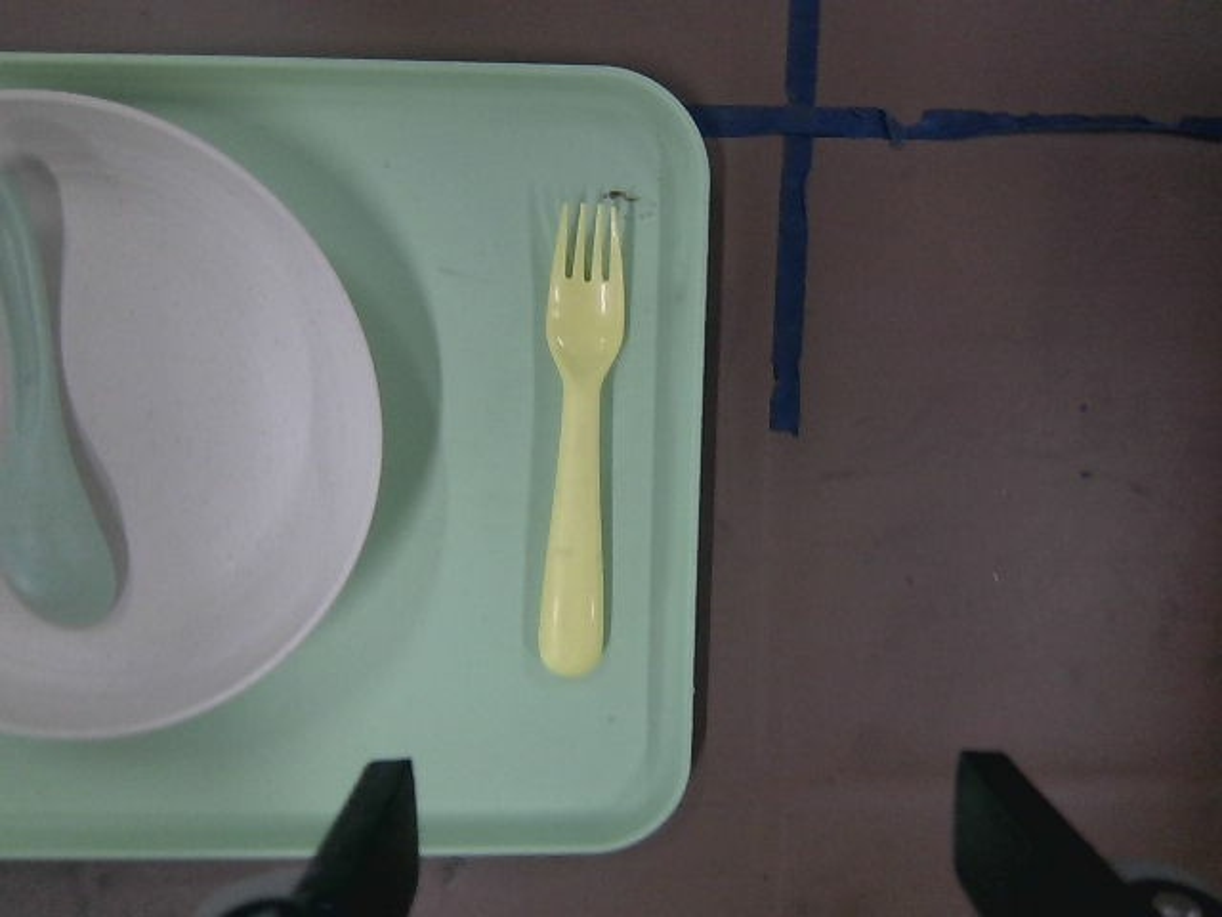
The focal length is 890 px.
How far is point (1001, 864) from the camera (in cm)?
12.8
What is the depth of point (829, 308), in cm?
29.6
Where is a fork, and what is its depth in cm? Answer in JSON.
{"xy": [587, 291], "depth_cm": 28.9}
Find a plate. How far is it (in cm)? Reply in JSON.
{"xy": [222, 386], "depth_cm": 28.6}
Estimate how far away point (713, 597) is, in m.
0.308
